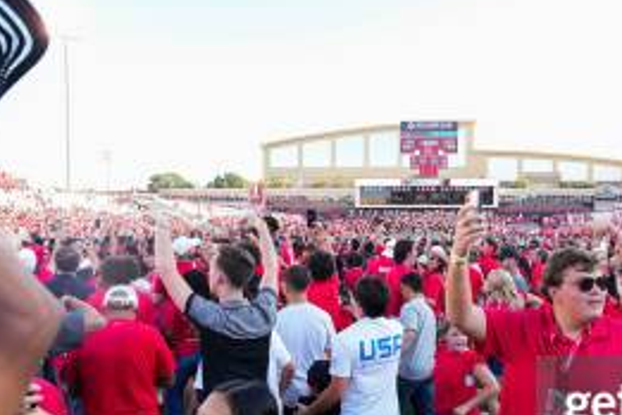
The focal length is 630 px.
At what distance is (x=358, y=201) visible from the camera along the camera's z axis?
180 ft

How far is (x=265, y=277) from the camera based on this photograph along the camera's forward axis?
4393 mm

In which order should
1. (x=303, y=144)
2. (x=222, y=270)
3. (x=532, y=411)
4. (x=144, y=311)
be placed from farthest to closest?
(x=303, y=144) → (x=144, y=311) → (x=222, y=270) → (x=532, y=411)

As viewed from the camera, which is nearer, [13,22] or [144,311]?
[13,22]

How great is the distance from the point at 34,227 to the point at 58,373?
2614 cm

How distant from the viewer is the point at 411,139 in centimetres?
5598

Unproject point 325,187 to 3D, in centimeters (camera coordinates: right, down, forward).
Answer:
(195, -184, 6659)

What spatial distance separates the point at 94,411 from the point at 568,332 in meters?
3.04

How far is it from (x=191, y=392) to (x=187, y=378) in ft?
0.60

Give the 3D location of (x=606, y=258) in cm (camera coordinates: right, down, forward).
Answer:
(346, 60, 686)

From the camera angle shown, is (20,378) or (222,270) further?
(222,270)

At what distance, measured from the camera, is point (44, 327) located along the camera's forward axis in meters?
1.10

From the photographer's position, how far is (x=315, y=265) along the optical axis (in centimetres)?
604

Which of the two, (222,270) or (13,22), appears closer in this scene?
(13,22)

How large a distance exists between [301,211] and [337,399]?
5851 centimetres

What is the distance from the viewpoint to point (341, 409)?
416cm

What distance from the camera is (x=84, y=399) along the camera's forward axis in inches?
168

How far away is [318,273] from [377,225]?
1357 inches

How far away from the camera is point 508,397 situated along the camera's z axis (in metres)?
2.90

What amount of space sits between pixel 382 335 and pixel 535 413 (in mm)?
1531

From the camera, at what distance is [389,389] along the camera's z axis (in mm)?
4170

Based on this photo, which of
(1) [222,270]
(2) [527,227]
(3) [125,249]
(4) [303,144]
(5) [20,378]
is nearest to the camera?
(5) [20,378]

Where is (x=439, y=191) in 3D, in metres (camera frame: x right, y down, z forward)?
(10.25, -1.07, 48.19)
